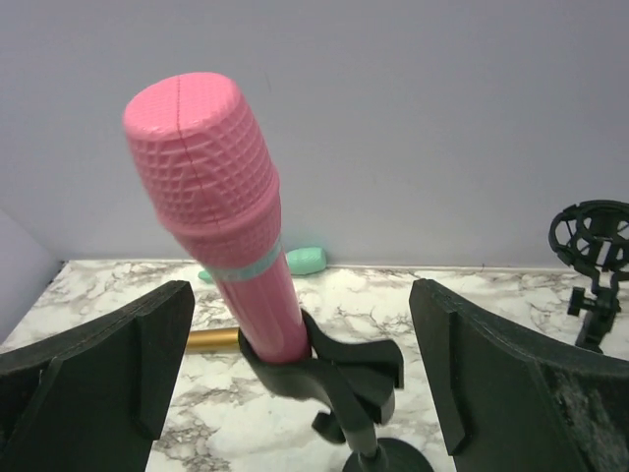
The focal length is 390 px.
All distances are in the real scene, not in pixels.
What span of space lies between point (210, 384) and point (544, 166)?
53.9 centimetres

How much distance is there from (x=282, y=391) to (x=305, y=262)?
0.42m

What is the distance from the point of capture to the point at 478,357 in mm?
88

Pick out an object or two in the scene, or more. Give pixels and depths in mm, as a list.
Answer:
- black clip (330,370): 204 mm

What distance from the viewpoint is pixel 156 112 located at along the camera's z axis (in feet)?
0.36

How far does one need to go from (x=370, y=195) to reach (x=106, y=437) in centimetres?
49.4

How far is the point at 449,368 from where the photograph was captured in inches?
4.22

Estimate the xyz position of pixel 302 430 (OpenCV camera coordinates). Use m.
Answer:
(-0.019, 0.247, 0.494)

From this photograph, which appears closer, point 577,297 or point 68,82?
point 577,297

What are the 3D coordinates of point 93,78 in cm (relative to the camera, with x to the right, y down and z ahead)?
(-29.6, -21.2, 50.5)

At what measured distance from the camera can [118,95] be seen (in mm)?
518

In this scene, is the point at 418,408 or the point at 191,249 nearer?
the point at 191,249

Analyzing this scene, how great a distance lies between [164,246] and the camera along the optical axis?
762mm

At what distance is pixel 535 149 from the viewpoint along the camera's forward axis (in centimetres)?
44.9

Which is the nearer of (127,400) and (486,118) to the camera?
(127,400)

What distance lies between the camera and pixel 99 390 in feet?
0.28

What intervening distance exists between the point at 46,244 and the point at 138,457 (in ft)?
3.07

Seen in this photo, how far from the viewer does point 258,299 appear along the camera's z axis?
16.9cm
